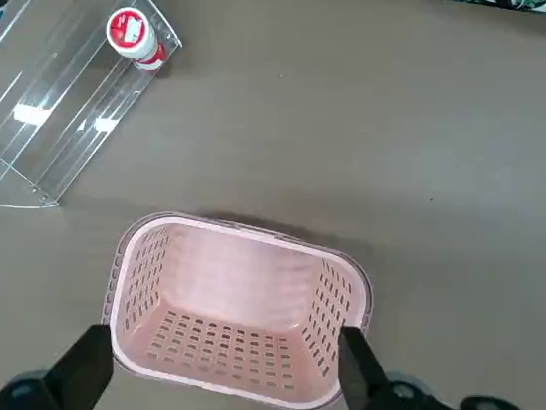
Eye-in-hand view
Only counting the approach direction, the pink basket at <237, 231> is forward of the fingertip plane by 0.29 meters.
